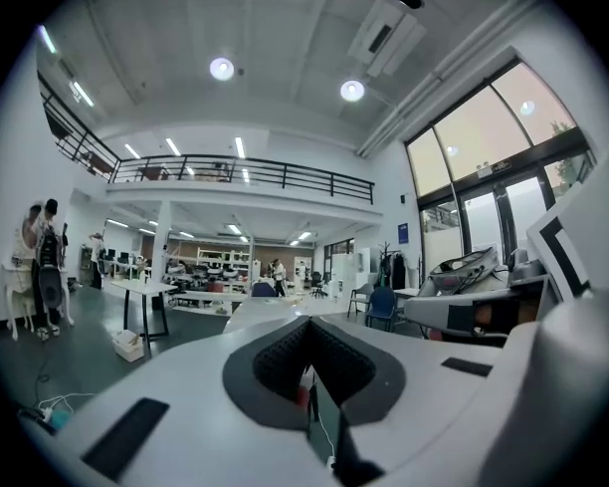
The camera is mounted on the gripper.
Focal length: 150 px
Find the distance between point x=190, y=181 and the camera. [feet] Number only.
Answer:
8.7
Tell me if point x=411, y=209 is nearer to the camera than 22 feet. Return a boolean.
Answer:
true
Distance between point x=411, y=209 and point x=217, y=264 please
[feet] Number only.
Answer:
14.9
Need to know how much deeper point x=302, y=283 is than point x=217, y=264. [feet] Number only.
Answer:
11.1
